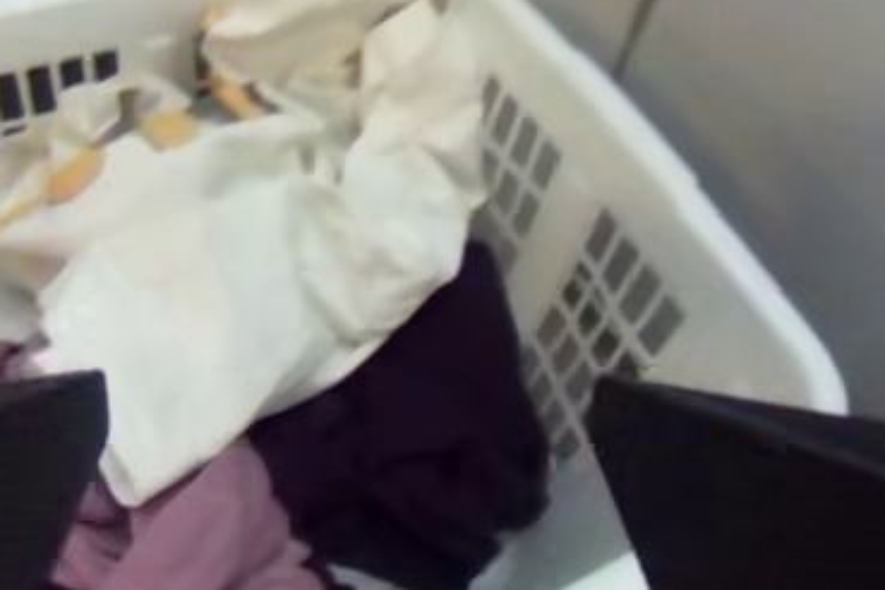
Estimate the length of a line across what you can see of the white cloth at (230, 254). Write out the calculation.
Real size ≈ 20.7 cm
Edge pixels: (77, 88), (342, 375)
Size in the image = sqrt((342 - 77)^2 + (375 - 88)^2) = 391 px
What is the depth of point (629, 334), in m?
0.411
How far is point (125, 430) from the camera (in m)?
0.316
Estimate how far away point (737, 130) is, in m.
0.595
